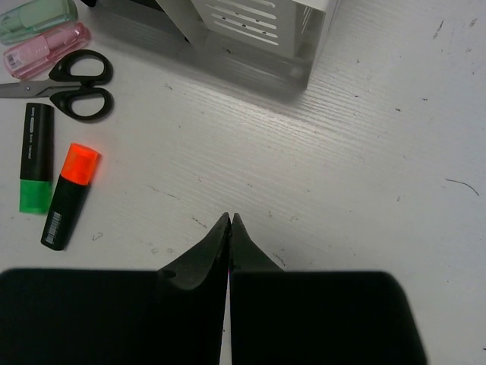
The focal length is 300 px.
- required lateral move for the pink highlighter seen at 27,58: Left
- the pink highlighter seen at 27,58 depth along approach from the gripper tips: 7 inches
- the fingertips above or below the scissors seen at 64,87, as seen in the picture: Below
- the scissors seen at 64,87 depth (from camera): 11 inches
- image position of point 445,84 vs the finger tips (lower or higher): Higher
